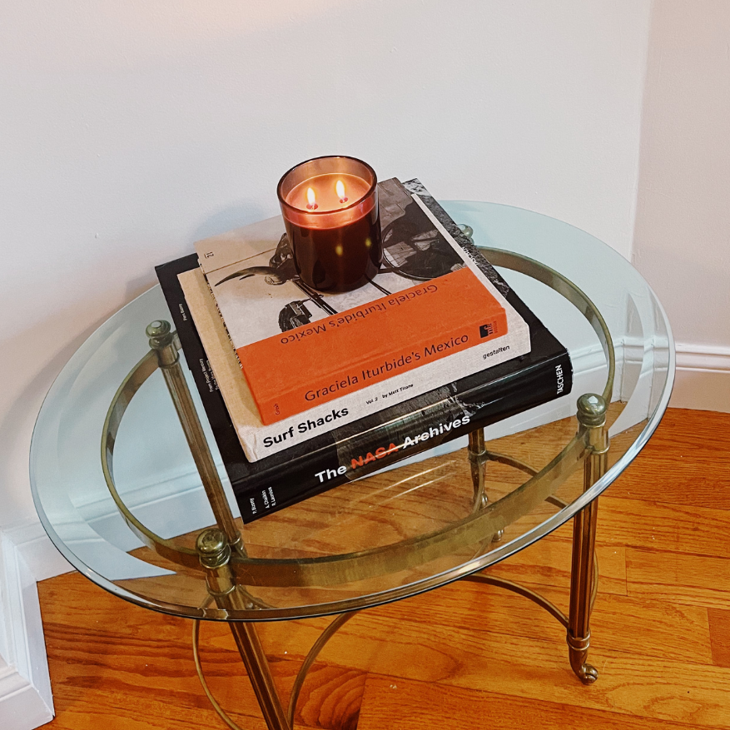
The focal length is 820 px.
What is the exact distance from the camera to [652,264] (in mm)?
1180

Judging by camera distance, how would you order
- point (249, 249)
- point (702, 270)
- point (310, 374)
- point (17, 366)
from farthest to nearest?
point (702, 270) > point (17, 366) > point (249, 249) > point (310, 374)

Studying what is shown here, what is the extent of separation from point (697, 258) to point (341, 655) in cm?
73

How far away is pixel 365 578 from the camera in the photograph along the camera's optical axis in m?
0.66

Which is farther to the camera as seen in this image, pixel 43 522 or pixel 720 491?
pixel 720 491

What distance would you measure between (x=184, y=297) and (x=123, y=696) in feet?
1.91

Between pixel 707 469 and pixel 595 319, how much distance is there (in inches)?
19.8

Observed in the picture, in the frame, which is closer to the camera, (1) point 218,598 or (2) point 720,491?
(1) point 218,598

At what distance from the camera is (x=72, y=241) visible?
0.90 metres

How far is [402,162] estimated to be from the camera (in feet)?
3.17

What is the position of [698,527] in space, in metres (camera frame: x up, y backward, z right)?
(-0.23, -1.16, 0.47)

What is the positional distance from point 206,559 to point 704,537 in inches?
30.5

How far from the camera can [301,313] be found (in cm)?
71

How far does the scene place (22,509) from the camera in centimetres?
111

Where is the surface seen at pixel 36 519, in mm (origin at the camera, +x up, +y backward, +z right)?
(-213, -1121, -454)

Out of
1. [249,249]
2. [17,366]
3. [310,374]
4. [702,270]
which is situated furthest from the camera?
[702,270]

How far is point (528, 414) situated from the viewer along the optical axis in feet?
2.47

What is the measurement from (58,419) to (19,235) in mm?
207

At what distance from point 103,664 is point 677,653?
745 millimetres

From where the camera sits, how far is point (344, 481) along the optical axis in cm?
67

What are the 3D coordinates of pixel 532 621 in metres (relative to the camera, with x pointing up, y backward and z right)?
(-0.34, -1.09, 0.22)

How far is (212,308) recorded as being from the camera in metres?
0.76

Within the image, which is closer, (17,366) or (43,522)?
(43,522)
